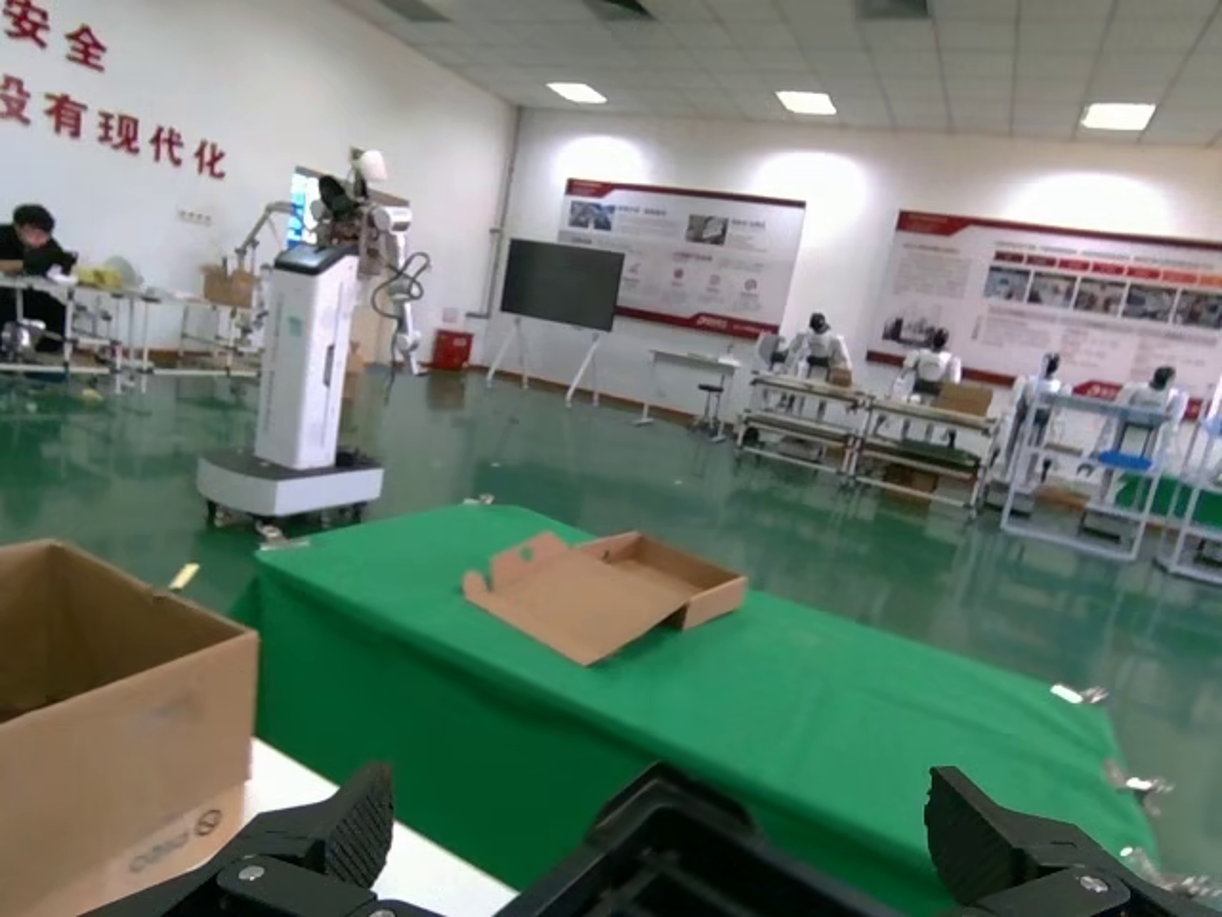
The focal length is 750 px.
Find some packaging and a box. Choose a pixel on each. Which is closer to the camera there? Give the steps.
Packaging: pixel (226, 287), depth ≈ 562.2 cm
Box: pixel (592, 597), depth ≈ 112.9 cm
Comparison: 112.9 < 562.2
Answer: box
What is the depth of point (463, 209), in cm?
961.7
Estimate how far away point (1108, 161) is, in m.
7.23
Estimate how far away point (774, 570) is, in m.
4.28
